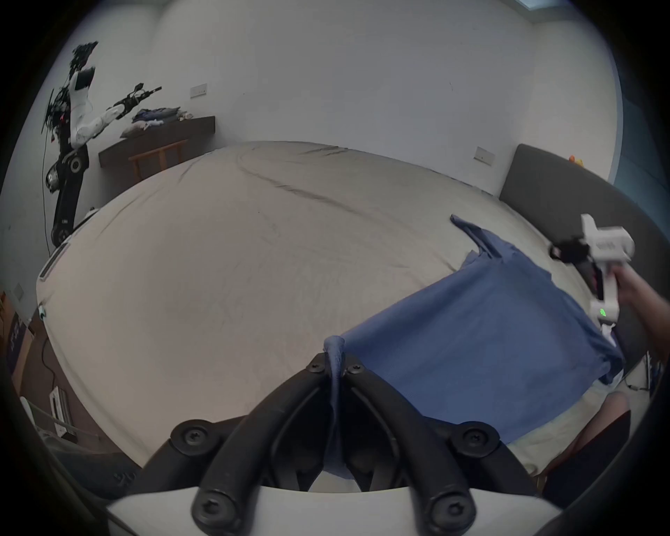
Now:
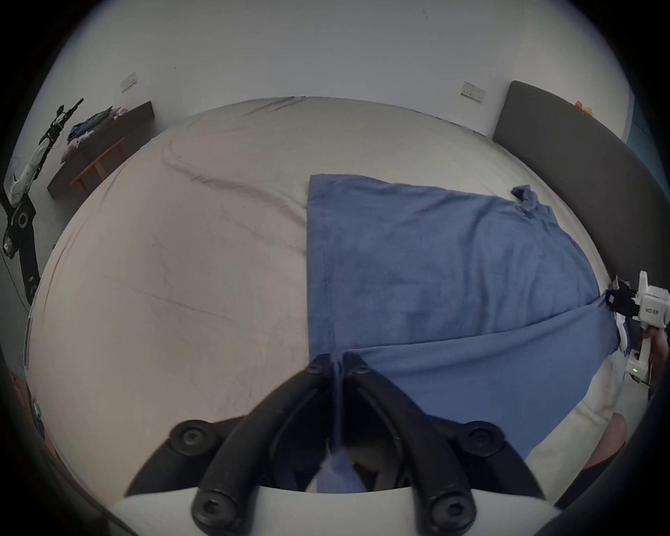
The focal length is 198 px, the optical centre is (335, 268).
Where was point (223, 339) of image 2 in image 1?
[319, 257]
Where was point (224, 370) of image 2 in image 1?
[319, 270]
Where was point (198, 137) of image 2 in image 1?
[267, 160]
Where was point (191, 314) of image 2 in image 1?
[297, 246]
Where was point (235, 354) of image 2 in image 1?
[327, 264]
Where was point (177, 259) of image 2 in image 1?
[281, 222]
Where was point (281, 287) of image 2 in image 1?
[352, 243]
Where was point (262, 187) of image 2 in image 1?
[332, 202]
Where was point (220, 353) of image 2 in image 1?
[318, 263]
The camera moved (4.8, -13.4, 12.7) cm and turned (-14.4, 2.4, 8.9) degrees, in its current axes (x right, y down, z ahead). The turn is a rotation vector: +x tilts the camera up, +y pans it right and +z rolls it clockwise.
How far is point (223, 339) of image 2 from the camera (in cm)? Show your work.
Same point in image 1: (319, 257)
Lens distortion: too large to triangulate
Estimated depth ~ 13.4 cm
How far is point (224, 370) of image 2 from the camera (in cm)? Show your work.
Same point in image 1: (319, 270)
Lens distortion: too large to triangulate
Estimated depth ~ 12.1 cm
